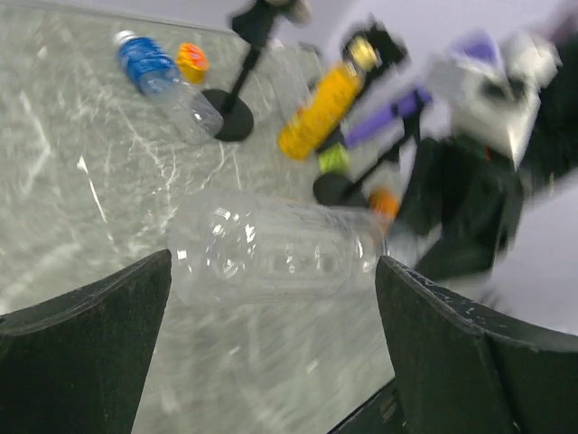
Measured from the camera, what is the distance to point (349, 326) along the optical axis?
50.9 cm

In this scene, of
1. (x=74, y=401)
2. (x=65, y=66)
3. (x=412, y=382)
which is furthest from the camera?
(x=65, y=66)

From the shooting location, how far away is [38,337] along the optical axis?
0.070 meters

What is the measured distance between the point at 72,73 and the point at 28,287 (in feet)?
1.046

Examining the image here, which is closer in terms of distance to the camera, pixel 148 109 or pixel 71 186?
pixel 71 186

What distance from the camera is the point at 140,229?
43.1 centimetres

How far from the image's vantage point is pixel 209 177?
52.4cm

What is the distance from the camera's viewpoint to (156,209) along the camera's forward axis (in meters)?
0.456

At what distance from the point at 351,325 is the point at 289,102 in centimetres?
44.0

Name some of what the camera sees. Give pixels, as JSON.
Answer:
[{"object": "clear bottle", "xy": [272, 249]}]

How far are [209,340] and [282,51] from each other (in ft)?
2.020

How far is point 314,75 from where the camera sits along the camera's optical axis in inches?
32.70

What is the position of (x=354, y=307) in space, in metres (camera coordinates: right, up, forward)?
(0.100, -0.133, 0.532)

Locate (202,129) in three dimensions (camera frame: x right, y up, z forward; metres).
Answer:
(-0.129, 0.136, 0.535)

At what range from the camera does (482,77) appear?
209 millimetres

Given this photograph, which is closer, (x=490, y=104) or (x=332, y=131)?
(x=490, y=104)

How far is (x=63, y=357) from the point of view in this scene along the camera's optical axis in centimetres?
7.8

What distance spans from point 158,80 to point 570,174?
1.675 ft
